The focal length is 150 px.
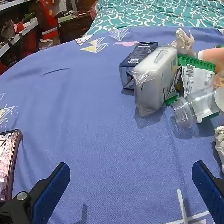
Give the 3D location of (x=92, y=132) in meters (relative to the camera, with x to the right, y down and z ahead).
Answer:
(-0.027, 0.028, 0.210)

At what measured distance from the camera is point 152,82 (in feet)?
0.599

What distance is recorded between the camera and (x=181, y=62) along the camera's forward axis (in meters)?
0.224

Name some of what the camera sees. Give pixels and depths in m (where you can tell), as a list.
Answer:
- phone (0, 167)
- tissue pack (153, 78): 0.180 m
- cup (220, 55): 0.211 m
- green wrapper (195, 72): 0.209 m
- blue bed sheet (77, 114): 0.238 m
- dark box (136, 55): 0.248 m

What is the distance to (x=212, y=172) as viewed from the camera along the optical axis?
0.139 meters

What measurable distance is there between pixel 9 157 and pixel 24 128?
62 mm

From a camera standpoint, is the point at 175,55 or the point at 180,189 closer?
the point at 180,189

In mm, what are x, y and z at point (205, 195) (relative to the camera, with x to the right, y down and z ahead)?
(61, 55, 76)

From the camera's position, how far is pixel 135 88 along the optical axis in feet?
0.650

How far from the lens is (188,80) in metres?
0.210

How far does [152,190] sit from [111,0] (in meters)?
1.950

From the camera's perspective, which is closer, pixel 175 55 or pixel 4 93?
pixel 175 55

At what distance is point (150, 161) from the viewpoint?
6.55 inches

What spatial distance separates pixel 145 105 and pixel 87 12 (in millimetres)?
1991

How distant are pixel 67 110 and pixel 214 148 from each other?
23.1 centimetres

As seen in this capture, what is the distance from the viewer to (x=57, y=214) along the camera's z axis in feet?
0.451

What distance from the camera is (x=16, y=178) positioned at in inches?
6.81

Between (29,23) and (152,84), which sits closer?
(152,84)
